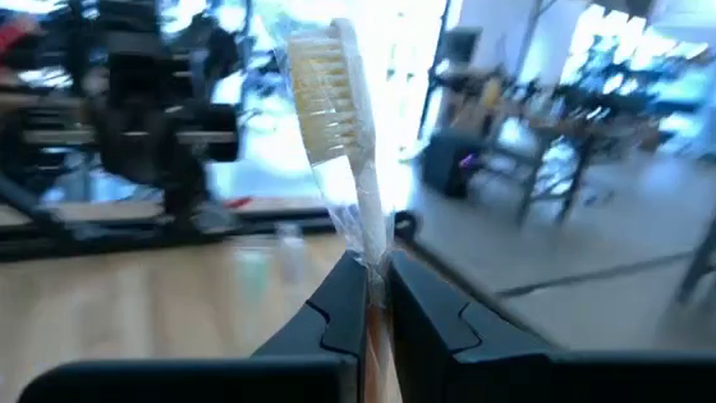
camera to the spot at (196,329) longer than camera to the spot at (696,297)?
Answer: no
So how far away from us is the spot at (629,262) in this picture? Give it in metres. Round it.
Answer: 2.9 m
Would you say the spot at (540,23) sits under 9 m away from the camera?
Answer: yes
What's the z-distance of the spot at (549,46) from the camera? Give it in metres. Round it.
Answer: 3.9 m
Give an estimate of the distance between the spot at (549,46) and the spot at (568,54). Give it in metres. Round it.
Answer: 0.2 m
